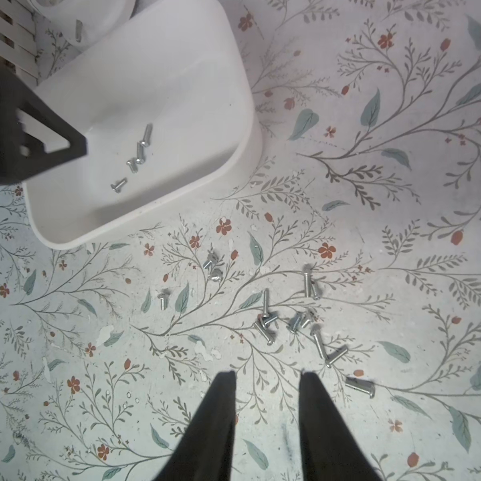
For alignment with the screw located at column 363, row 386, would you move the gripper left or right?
right

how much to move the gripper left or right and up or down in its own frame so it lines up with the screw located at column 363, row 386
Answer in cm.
right: 8.1; down: 11.8

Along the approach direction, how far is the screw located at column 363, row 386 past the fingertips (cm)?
8.7

